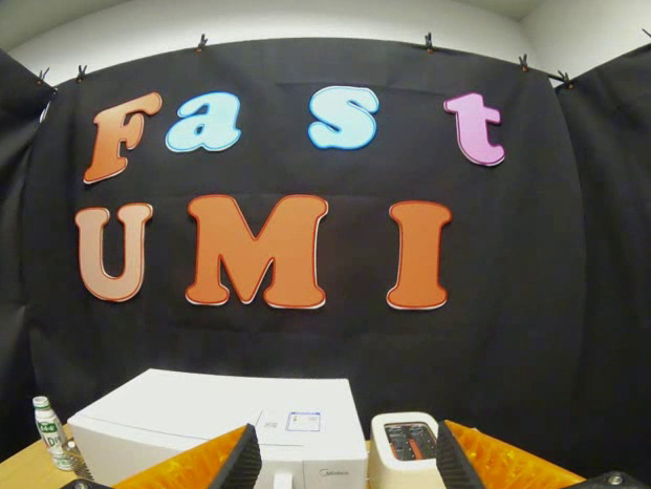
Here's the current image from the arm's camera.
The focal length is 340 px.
1. Find the white microwave and give the pixel. It may not be in the frame, in which case answer 'not visible'.
x=308, y=444
2. Estimate depth: the spot at pixel x=328, y=167. Roughly is fine. Reply in plain English.
845 mm or so.
3. Is there a white toaster in view? Write 1 for yes and 0 for no.
1
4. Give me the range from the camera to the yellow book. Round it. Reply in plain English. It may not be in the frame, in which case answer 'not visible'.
not visible
